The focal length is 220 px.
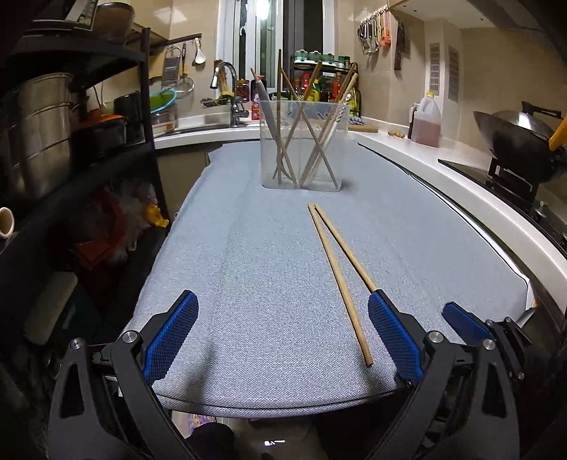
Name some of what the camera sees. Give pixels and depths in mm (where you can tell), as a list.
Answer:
- desk (247, 268): 206 mm
- clear container (301, 145)

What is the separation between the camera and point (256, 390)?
10.8 centimetres

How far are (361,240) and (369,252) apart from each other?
2.3cm

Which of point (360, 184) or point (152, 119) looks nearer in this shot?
point (360, 184)

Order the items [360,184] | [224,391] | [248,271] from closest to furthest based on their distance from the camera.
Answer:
[224,391] → [248,271] → [360,184]

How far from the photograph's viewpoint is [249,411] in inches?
3.85

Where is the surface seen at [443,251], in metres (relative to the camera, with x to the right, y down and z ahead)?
(0.206, 0.027, 0.226)

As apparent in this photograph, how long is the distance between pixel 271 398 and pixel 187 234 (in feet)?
0.699

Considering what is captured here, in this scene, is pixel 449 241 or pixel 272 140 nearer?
pixel 449 241

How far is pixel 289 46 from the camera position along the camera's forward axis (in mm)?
1050

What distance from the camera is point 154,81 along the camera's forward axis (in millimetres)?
974

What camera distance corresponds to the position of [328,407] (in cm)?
10.2

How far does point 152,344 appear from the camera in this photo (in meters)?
0.064

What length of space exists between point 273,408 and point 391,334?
8.4cm

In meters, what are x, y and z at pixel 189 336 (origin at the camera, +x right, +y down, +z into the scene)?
(-0.071, 0.080, 0.139)

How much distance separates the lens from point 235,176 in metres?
0.436

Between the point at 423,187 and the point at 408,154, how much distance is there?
121 millimetres

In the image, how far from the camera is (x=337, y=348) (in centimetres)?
13.6
